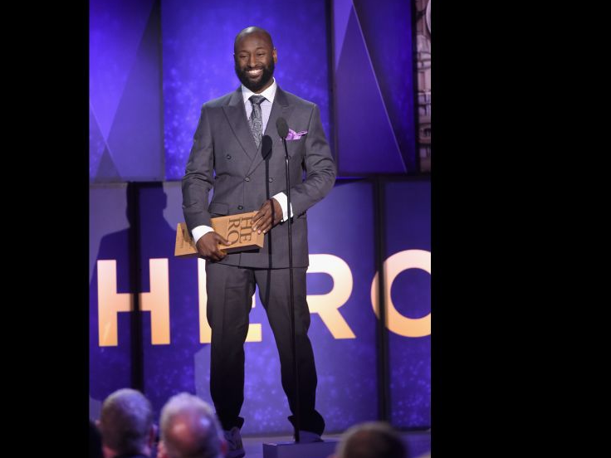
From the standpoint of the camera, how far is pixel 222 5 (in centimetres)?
1096

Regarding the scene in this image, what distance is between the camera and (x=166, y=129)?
10905mm

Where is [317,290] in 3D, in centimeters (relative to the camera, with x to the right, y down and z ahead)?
(7, 34, 1090)

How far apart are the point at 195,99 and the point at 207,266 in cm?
216

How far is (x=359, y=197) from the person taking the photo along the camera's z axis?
436 inches

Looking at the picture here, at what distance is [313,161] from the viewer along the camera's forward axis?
29.2 feet

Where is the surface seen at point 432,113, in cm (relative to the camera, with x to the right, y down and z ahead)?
(43, -39, 668)

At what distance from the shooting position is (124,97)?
426 inches

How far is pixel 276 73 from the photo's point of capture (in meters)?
11.0

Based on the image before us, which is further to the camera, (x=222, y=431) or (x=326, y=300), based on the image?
(x=326, y=300)

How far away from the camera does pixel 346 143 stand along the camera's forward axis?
11.0m

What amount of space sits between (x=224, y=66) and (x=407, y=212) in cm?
130

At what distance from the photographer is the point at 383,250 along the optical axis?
11029 mm

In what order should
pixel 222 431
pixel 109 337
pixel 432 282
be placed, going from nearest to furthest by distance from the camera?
pixel 432 282 → pixel 222 431 → pixel 109 337

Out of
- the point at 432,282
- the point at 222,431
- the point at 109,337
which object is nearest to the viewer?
the point at 432,282

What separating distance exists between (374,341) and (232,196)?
7.53ft

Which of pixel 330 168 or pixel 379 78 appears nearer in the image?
pixel 330 168

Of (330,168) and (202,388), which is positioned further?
(202,388)

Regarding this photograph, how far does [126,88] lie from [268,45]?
6.86 ft

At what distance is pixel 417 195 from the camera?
11134 mm

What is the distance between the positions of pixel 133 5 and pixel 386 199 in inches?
69.6

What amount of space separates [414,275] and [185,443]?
5434 millimetres

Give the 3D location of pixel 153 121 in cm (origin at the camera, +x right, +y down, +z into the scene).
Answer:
(-83, -59, 1088)
